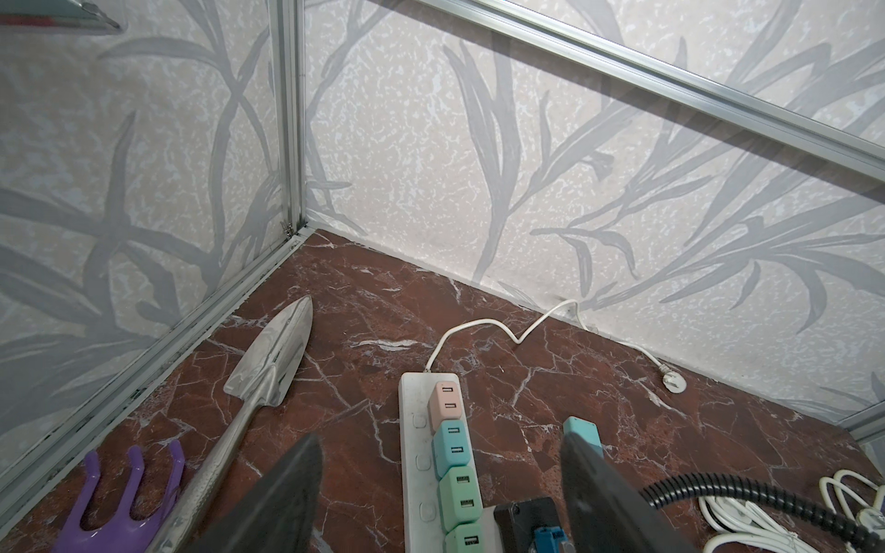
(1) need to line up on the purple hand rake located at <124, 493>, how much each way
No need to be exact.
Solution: left by 28 cm, then down by 20 cm
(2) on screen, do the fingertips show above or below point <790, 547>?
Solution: above
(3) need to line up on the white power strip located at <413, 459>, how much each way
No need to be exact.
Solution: left by 3 cm, then down by 23 cm
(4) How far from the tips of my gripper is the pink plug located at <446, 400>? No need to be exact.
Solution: 26 cm
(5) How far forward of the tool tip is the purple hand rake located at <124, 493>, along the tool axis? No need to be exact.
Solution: 10 cm
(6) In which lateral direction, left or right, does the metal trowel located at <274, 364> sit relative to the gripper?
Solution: left
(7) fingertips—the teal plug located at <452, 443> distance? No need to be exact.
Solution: 24 cm
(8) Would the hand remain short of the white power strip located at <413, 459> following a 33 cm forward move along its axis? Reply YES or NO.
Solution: NO
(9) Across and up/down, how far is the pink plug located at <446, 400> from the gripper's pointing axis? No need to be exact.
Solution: right by 1 cm, then down by 18 cm
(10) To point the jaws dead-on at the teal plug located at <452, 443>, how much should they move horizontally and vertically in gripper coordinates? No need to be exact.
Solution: right by 1 cm, then down by 19 cm
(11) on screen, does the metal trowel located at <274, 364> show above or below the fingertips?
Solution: above
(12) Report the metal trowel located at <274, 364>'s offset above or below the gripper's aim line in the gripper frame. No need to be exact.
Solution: down by 17 cm
